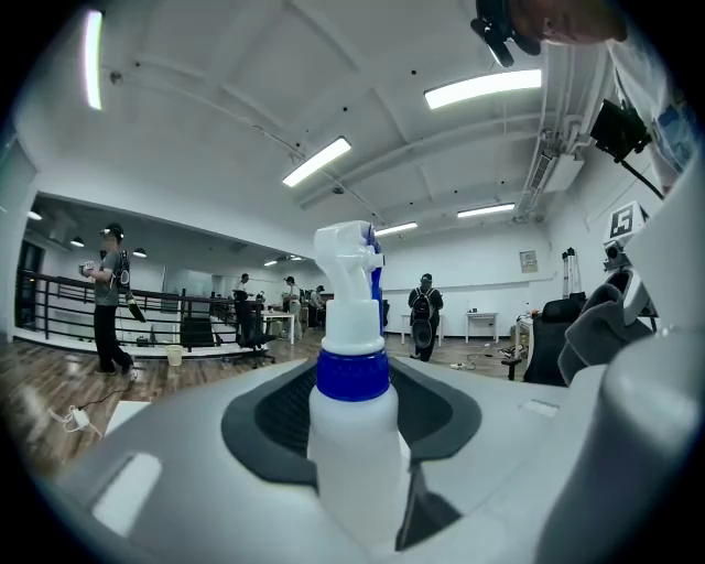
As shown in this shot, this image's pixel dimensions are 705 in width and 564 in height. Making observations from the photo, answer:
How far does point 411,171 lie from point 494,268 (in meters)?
3.141

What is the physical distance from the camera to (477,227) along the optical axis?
371.7cm

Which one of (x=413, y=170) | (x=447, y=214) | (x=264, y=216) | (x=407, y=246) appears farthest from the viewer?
(x=407, y=246)

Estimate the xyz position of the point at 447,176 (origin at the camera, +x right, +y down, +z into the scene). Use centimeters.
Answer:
(187.9, -200.1, 268.0)

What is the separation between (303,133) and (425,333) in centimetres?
377.0

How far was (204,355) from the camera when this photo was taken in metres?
1.986

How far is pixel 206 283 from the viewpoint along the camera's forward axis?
4526 mm

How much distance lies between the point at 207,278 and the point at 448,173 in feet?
23.748

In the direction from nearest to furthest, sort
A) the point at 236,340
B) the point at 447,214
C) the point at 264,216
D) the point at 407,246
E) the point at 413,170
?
the point at 236,340 < the point at 413,170 < the point at 264,216 < the point at 447,214 < the point at 407,246

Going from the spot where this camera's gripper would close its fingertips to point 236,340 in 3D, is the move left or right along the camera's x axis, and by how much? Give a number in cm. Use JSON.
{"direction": "left", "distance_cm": 172.4}

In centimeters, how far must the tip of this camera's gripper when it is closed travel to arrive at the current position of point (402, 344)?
415.1

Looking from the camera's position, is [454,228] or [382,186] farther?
[454,228]

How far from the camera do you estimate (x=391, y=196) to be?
11.479ft

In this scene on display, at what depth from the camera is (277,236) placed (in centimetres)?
338.7

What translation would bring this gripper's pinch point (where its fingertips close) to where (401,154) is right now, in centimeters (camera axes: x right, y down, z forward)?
(83.4, -215.4, 224.8)

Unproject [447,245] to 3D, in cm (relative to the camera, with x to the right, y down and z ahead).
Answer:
(265.9, -93.9, 417.5)

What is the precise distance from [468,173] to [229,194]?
4.524 meters

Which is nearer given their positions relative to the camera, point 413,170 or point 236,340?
point 236,340

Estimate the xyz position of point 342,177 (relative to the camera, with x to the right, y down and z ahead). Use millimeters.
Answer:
(-185, -1961, 2924)

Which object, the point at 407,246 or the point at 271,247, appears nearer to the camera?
the point at 271,247

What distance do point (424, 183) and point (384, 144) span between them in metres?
1.204

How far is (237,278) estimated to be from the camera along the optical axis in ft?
15.975

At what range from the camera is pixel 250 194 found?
9.222 feet

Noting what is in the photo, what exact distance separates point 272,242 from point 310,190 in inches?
56.72

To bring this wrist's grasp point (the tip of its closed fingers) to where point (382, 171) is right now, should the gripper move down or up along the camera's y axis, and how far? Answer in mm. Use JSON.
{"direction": "up", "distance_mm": 1949}

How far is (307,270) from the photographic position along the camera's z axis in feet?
17.556

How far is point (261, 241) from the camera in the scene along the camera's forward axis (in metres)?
3.085
